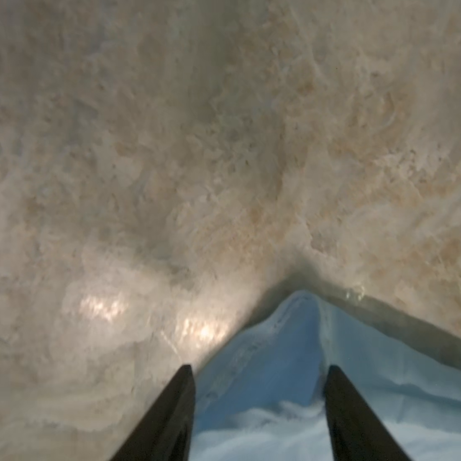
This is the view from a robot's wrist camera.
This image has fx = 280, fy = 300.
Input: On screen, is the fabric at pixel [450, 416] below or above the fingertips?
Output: below
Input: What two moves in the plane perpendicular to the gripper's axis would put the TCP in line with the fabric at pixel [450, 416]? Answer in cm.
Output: right by 9.5 / down by 5.5
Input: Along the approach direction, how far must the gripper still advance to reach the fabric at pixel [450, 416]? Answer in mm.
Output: 19
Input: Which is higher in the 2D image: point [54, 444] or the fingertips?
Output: the fingertips
